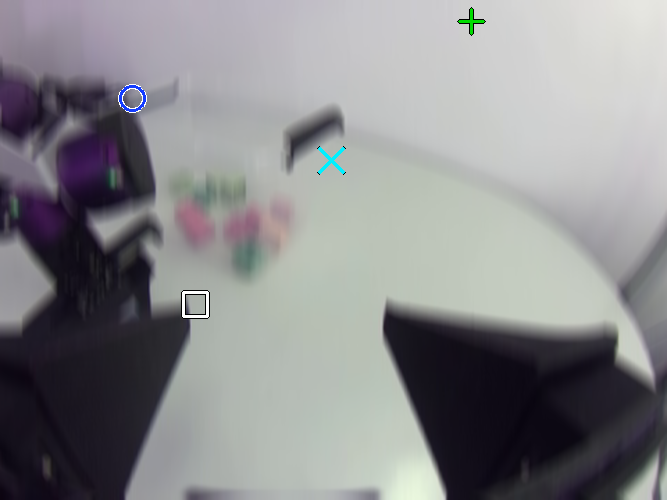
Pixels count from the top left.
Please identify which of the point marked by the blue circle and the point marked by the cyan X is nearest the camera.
The point marked by the blue circle
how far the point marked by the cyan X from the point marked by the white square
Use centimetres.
About 41.3 cm
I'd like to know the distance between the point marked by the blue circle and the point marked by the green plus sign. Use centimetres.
About 63.4 cm
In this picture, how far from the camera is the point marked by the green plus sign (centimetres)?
About 47.0 cm
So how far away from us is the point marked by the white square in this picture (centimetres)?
About 33.0 cm
